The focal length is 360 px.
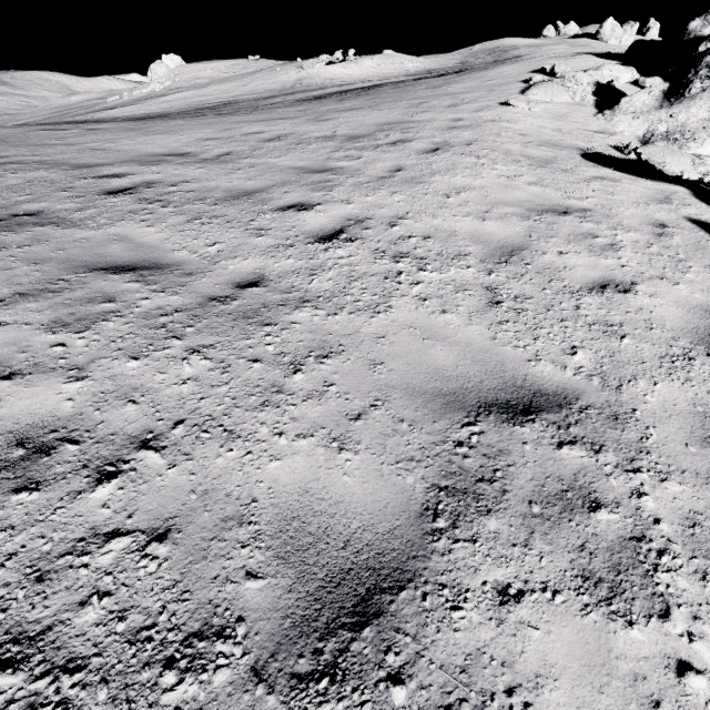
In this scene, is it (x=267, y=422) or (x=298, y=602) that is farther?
(x=267, y=422)

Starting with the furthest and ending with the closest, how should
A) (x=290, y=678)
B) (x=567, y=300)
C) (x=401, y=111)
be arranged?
(x=401, y=111) → (x=567, y=300) → (x=290, y=678)

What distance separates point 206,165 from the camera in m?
7.14

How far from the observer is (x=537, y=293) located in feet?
12.4

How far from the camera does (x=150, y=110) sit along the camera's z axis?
103 ft

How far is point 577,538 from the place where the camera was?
6.07 ft

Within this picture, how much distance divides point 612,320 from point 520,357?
4.05ft

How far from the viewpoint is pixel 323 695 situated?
1332mm

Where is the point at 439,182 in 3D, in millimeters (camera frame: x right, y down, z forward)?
(1390, -2826, 5816)

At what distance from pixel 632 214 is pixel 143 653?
23.7ft

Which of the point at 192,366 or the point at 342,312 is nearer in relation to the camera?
the point at 192,366

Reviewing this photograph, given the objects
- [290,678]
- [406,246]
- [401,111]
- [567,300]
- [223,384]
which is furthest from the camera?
[401,111]

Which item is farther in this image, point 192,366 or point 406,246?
point 406,246

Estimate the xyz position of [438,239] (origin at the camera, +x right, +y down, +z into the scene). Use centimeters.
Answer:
(106, -147, 451)

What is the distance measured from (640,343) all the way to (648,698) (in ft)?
8.95

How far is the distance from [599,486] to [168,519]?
2412mm

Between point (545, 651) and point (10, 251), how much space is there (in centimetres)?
596

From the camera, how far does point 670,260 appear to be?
441 centimetres

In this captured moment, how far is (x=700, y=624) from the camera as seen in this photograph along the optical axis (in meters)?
1.58

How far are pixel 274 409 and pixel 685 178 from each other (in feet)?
27.1

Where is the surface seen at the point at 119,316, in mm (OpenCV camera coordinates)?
(-2092, -340, 3150)

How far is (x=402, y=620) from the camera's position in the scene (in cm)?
153

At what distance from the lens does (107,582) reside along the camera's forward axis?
1570 mm
